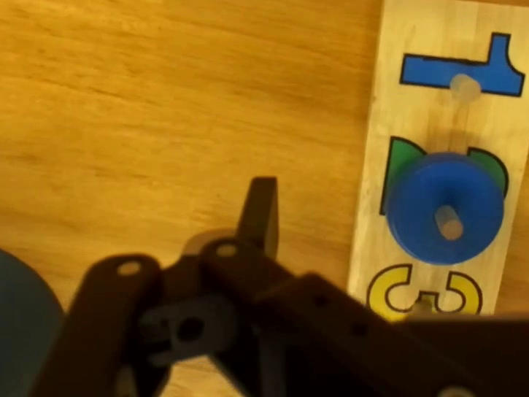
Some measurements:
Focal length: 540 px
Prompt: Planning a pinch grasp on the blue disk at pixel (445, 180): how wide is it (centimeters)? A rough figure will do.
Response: Roughly 4 centimeters.

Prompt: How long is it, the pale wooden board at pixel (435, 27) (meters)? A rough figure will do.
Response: 0.10 meters, roughly.

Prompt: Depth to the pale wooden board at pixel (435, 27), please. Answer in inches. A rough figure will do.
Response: About 7 inches from the camera.

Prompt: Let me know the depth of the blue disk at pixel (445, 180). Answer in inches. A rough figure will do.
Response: Depth: 7 inches.

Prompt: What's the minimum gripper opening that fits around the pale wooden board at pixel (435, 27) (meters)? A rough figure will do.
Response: Close to 0.05 meters.

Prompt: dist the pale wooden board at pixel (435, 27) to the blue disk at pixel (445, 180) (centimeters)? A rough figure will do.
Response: Close to 5 centimeters.

